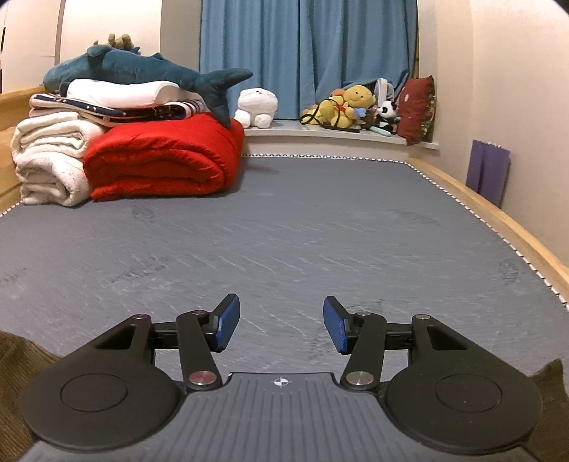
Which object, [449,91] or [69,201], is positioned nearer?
[69,201]

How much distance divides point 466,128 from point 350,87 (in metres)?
0.707

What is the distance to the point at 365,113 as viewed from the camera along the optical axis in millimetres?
1311

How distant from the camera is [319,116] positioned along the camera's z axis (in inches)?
55.49

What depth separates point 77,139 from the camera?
2.396 ft

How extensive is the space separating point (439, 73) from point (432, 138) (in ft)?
1.226

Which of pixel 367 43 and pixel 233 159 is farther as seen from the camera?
pixel 367 43

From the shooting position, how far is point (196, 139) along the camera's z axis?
772 mm

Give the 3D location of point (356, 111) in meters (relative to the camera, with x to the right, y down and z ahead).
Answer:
(0.398, -0.734, 1.308)

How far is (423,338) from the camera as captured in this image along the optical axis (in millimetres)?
74

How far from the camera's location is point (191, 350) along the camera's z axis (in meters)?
0.070

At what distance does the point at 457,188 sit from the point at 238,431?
114.0 centimetres

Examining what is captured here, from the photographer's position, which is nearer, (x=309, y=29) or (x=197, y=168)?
(x=197, y=168)

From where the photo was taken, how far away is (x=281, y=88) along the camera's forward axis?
1830 millimetres

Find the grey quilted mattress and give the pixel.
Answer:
(284, 231)

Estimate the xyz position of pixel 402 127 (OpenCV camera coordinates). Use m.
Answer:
(0.638, -0.628, 1.238)

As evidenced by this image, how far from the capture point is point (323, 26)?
5.036ft

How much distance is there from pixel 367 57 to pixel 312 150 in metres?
1.114
